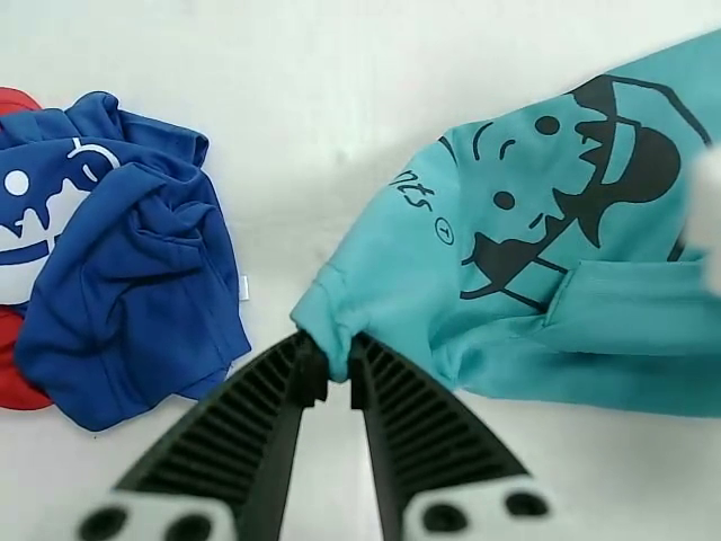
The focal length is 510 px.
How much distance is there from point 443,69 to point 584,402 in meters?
0.185

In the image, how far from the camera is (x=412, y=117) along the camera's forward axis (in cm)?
27.8

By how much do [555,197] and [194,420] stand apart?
7.87 inches

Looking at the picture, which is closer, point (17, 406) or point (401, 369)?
point (401, 369)

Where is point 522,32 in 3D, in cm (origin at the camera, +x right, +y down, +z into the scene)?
(8.6, -12.6, 27.2)

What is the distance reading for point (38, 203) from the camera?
25.5cm

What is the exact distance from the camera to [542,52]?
268mm

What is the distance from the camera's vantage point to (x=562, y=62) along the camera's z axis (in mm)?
265

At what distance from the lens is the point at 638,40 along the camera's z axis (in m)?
0.259

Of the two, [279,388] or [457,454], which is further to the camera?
[279,388]

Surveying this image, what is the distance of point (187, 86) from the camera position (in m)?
0.312

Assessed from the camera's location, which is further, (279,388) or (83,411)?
(83,411)

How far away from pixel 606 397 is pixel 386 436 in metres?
0.171

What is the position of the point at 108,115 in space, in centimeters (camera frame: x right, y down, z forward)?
(-14.7, -9.0, 29.9)

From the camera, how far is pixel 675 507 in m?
0.230

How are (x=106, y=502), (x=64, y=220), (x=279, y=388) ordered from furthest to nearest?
(x=64, y=220), (x=279, y=388), (x=106, y=502)

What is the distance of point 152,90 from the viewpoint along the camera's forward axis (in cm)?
31.7

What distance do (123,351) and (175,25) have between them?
20.2 centimetres

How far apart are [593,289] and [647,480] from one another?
0.093m

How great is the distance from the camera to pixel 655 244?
0.231m

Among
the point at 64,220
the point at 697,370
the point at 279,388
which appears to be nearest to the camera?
the point at 279,388

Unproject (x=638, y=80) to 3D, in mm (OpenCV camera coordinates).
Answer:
(137, -93, 250)

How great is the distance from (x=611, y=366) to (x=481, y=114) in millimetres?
141
